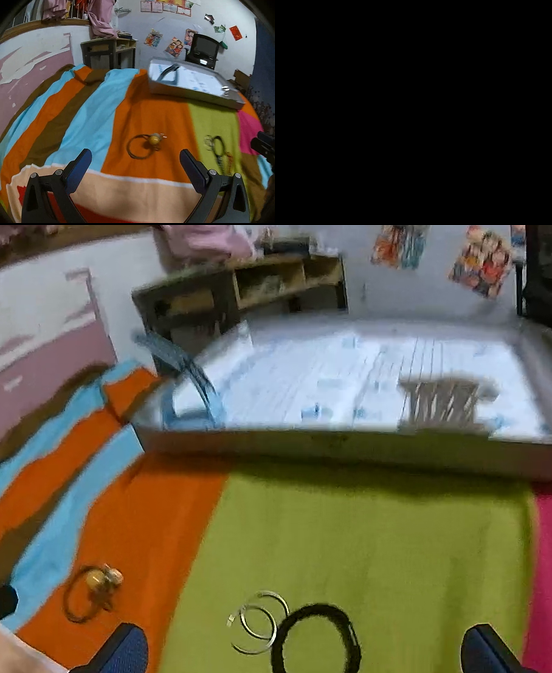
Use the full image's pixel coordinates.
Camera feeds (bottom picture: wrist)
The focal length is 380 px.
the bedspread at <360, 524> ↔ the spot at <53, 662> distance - 0.25 m
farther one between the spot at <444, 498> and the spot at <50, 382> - the spot at <50, 382>
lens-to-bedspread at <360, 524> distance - 0.22 m
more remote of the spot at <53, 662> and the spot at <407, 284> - the spot at <407, 284>
